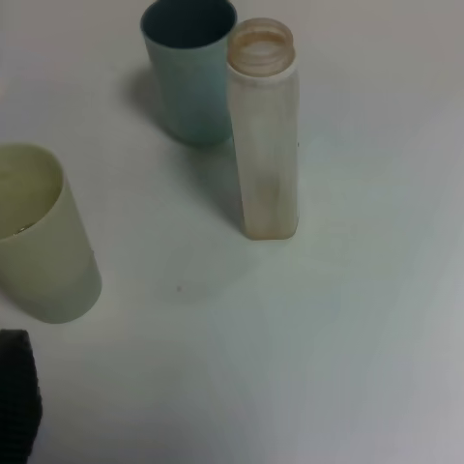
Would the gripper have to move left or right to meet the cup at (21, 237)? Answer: left
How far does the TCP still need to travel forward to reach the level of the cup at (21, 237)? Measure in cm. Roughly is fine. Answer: about 17 centimetres
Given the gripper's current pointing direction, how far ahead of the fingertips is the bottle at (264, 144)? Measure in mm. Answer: about 233 millimetres
